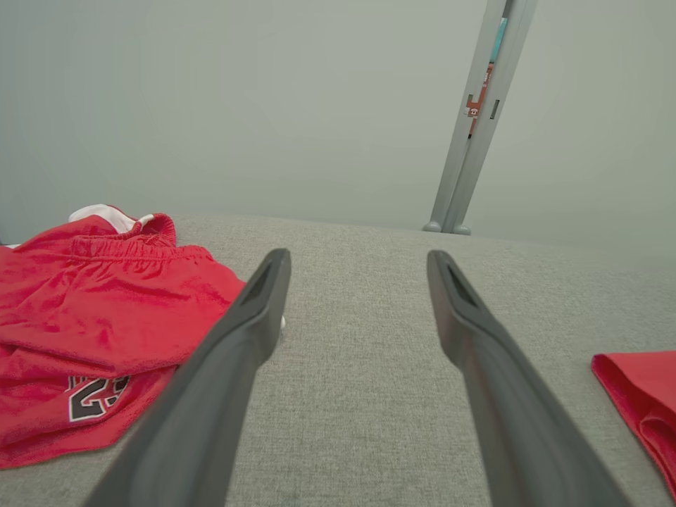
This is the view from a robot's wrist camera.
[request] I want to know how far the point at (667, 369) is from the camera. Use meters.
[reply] around 0.221 m
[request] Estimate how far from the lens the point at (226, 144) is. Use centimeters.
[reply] around 65.1 cm
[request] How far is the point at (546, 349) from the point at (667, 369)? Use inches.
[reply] around 2.9 in
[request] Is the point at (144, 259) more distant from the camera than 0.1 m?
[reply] yes
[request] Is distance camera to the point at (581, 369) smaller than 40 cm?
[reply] yes
